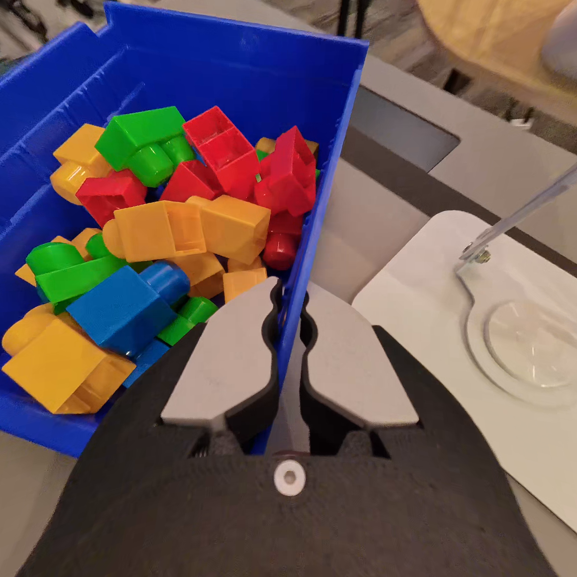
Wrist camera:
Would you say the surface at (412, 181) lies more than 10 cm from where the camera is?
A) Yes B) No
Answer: A
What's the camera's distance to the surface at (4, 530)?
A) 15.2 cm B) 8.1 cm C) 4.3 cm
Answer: A
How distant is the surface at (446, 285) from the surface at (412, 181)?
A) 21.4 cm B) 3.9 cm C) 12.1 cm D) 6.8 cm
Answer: C
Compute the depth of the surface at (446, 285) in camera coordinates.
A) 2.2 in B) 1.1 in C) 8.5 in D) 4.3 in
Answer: C
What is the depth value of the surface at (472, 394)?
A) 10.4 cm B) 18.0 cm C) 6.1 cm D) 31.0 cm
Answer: B
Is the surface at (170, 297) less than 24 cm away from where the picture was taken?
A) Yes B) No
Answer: A
